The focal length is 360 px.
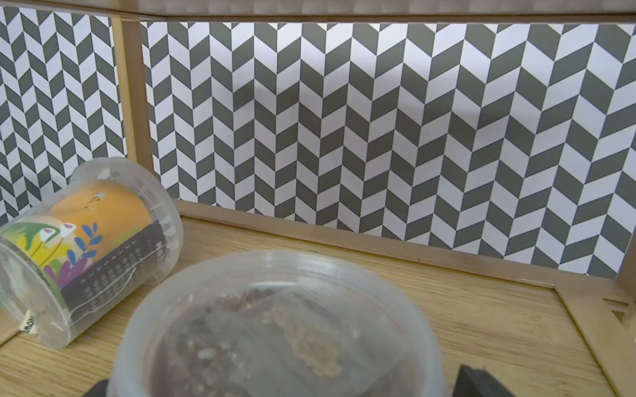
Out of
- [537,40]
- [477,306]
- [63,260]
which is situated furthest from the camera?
[537,40]

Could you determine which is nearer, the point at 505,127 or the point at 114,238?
the point at 114,238

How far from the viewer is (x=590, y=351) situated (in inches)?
7.73

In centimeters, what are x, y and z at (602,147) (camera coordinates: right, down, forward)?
(24.5, -4.4, 36.3)

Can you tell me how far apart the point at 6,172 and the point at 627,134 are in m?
0.700

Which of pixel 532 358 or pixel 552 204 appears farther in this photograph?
pixel 552 204

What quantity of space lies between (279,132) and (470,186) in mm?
199

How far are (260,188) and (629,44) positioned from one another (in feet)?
1.131

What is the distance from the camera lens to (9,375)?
13.1 centimetres

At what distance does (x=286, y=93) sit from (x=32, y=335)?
0.296 m

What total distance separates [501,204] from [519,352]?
233mm

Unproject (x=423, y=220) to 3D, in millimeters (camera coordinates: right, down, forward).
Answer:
(108, 21, 413)

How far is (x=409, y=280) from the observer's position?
0.230 m

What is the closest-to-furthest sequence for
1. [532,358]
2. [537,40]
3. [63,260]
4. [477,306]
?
1. [63,260]
2. [532,358]
3. [477,306]
4. [537,40]

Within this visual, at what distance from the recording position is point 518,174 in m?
0.382

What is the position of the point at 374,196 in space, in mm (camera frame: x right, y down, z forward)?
(58, -3, 409)

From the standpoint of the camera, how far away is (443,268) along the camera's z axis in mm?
246

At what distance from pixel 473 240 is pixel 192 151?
0.322m

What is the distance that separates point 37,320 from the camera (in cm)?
14.8

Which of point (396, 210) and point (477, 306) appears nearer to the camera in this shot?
point (477, 306)

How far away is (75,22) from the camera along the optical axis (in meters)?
0.347

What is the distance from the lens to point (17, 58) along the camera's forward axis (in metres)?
0.372

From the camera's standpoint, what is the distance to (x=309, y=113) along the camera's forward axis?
382 millimetres
